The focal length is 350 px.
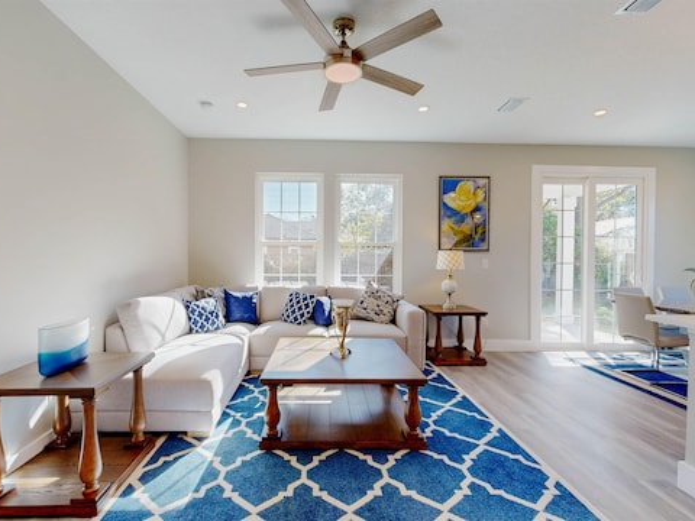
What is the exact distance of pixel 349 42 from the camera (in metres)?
2.42

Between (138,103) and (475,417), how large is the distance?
3.98 metres

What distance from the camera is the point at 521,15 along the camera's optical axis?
2.18 m

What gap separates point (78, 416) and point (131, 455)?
56 centimetres

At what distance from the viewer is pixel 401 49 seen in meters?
2.48

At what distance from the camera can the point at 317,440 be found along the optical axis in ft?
7.36

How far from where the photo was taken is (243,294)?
13.1ft

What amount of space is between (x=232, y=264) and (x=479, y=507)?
3631 mm

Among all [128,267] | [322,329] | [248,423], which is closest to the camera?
[248,423]

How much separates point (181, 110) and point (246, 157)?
1.03 meters

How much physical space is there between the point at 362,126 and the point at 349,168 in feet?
2.14

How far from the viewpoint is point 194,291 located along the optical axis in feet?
12.5

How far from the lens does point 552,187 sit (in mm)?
4823

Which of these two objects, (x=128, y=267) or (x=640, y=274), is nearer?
(x=128, y=267)

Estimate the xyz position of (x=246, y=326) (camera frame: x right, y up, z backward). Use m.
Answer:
(-1.11, -0.71, -3.70)

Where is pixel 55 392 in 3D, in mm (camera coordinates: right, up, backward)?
(-1365, -616, -1527)

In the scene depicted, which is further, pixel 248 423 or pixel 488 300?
pixel 488 300

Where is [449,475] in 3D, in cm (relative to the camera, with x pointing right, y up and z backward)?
(57, -123, -203)

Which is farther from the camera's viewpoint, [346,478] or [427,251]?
[427,251]

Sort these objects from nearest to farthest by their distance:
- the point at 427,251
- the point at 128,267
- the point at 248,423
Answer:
the point at 248,423 → the point at 128,267 → the point at 427,251

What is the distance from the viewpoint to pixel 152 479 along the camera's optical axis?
6.10ft

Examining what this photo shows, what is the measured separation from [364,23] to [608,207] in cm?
433

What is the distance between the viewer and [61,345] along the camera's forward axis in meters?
1.73
